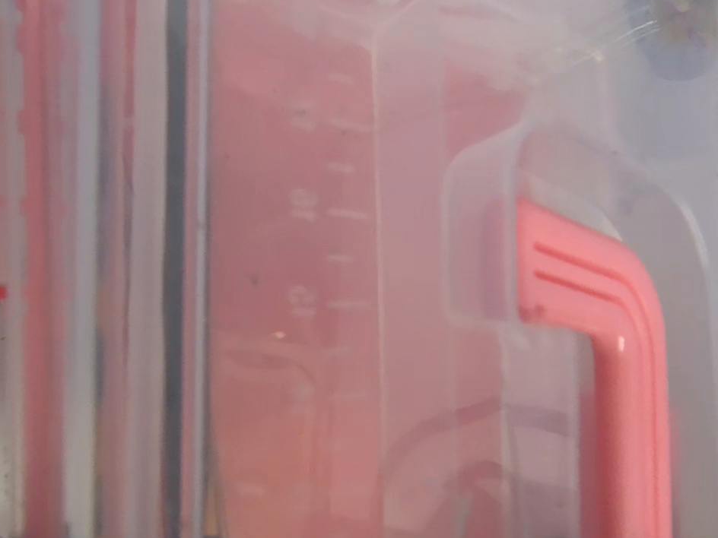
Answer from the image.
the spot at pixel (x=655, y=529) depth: 113 mm
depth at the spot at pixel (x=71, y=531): 82 mm
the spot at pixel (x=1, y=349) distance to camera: 138 mm
